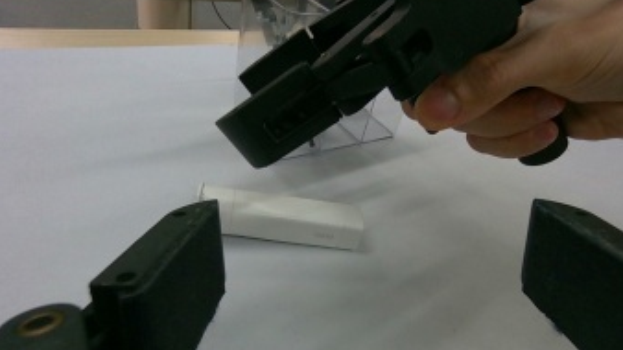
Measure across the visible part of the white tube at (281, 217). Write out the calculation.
Real span ≈ 2.4 cm
Edge pixels: (278, 242), (284, 196)
Span in the image = √((284 − 278)² + (242 − 196)²) = 46 px
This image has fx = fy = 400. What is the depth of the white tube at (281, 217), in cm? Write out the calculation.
Distance from the camera = focal length × real span / span in the image = 400 × 2.4 / 46 = 20.9 cm
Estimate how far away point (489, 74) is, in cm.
13.6
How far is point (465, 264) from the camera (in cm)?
23.9
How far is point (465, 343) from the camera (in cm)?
19.4
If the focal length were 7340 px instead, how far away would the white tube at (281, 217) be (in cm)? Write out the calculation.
Distance from the camera = focal length × real span / span in the image = 7340 × 2.4 / 46 = 383.0 cm
